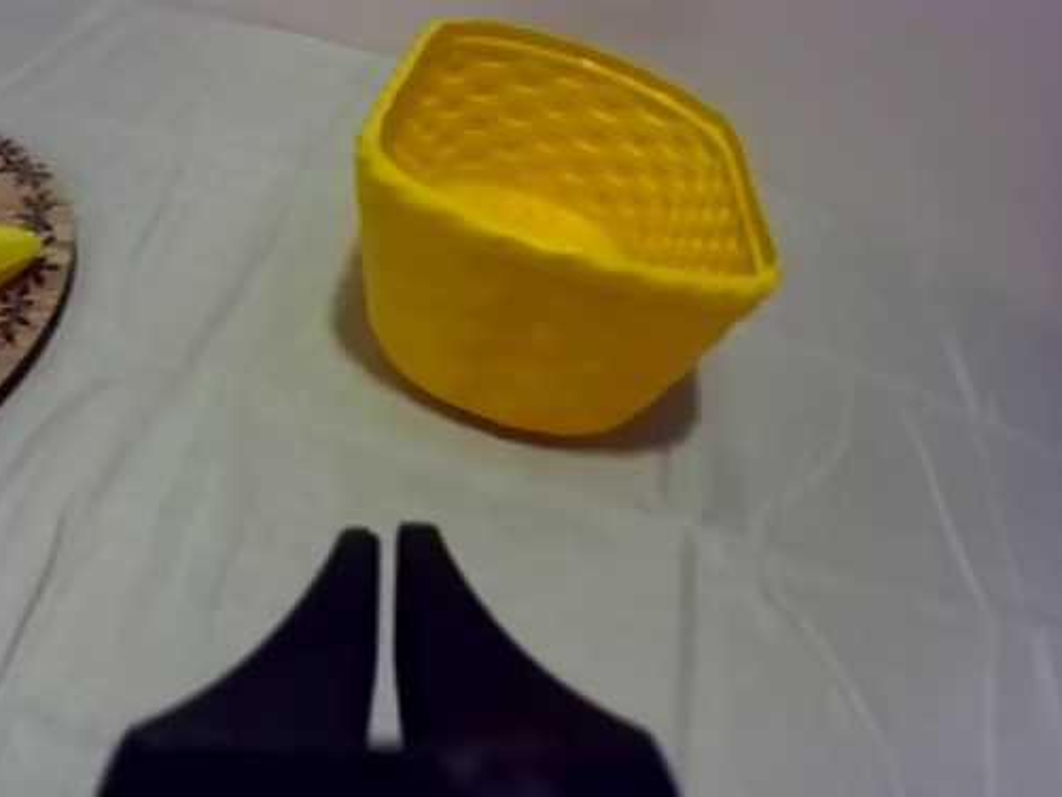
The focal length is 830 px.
Width across the yellow basket located at <571, 255>, please. Tell me briefly. Approximately 16 cm.
